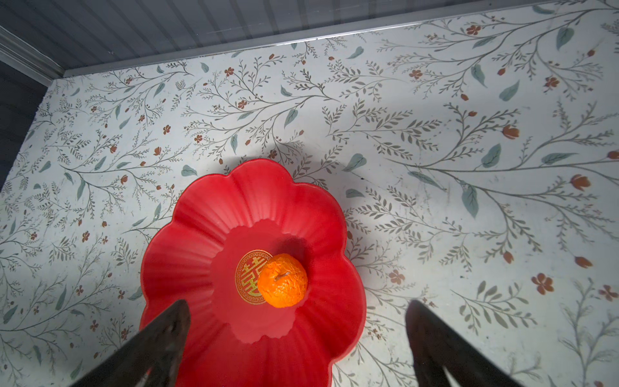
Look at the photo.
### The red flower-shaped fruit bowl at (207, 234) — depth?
28.8 centimeters

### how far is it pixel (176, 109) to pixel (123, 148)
12.0 centimeters

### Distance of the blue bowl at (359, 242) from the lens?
no blue bowl visible

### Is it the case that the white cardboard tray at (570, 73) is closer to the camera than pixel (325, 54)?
not in the image

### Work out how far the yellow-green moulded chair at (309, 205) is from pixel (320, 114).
no yellow-green moulded chair visible

